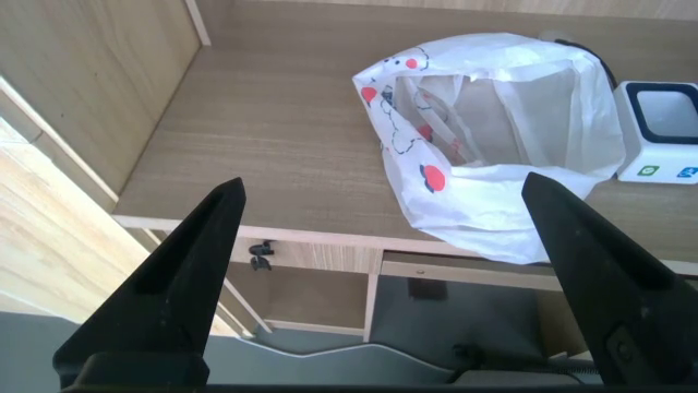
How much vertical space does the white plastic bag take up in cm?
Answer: I'd say 10.2 cm.
